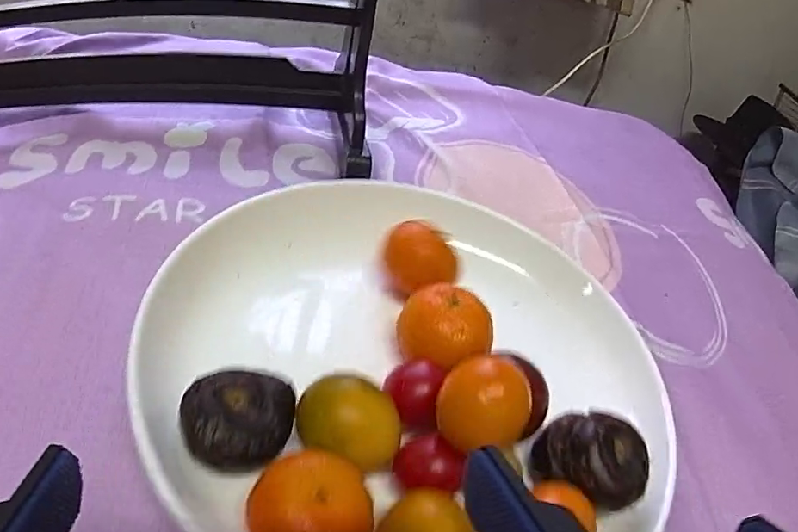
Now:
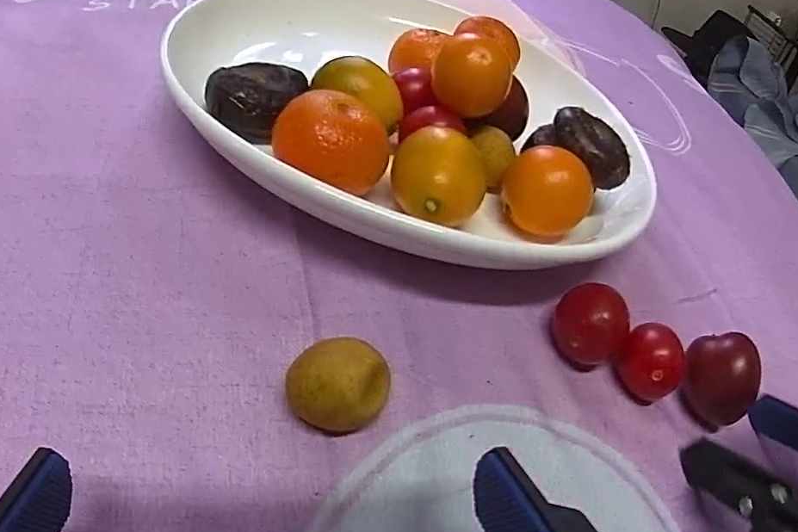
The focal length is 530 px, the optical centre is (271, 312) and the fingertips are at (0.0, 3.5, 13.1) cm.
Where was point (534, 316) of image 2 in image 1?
out of view
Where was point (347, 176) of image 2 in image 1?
out of view
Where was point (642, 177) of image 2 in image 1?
[662, 471]
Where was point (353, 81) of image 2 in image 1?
[342, 413]
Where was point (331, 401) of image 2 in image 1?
out of view
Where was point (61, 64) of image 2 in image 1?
[32, 316]
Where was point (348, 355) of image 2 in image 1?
out of view
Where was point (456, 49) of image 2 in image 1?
[465, 385]
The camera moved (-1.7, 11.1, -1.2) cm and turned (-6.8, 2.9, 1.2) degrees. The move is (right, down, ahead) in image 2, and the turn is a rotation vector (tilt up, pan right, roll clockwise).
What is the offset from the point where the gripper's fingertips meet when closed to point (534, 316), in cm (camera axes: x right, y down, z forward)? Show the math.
In image 1: out of view, so can't triangulate
Depth ≈ 18.7 cm
Right of the camera ≈ 10.1 cm
Down from the camera ≈ 0.2 cm
Offset = (right, down, depth) − fingertips = (10.1, 0.2, 18.7) − (0.0, 3.5, 13.1) = (10.1, -3.3, 5.6) cm
Between the fingers? no
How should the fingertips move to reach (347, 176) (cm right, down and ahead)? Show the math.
In image 1: out of view, so can't triangulate
Depth ≈ 17.8 cm
Right of the camera = (x − centre x) × depth / focal length = (347 − 271) × 17.8 / 530 = 2.6 cm
Down from the camera = (y − centre y) × depth / focal length = (176 − 312) × 17.8 / 530 = -4.6 cm
Offset = (right, down, depth) − fingertips = (2.6, -4.6, 17.8) − (0.0, 3.5, 13.1) = (2.6, -8.1, 4.7) cm
Between the fingers? no
